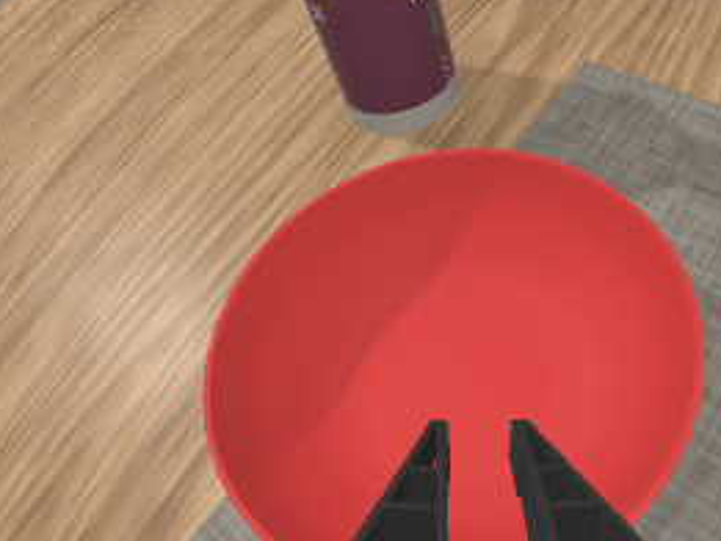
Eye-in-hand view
Prompt: From the camera, how far is point (705, 523)? No need to be exact. Tell me briefly.
Response: From the lens, point (705, 523) is about 0.20 m away.

Prompt: Can you see whether the bowl at pixel (459, 338) or point (17, 338) is farther from the camera? Use a full sentence.
Response: From the camera's viewpoint, the farther of the bowl at pixel (459, 338) and point (17, 338) is point (17, 338).

Prompt: What's nearer the camera in this picture, point (15, 34) or point (642, 420)? Use a full sentence.
Response: Of point (642, 420) and point (15, 34), the one nearer the lens is point (642, 420).

